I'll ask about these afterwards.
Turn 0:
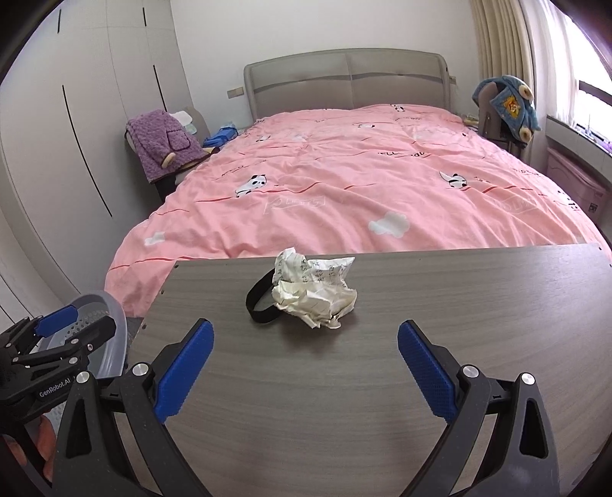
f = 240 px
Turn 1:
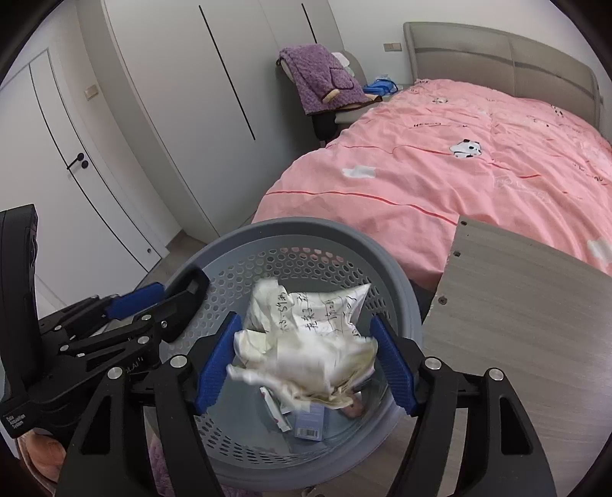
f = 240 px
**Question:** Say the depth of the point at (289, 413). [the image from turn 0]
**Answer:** 15.1 cm

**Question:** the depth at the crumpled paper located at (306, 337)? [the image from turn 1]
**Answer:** 11.2 cm

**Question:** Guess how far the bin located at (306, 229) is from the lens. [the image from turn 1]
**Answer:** 25.4 cm

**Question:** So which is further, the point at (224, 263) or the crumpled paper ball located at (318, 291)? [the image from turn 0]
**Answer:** the point at (224, 263)

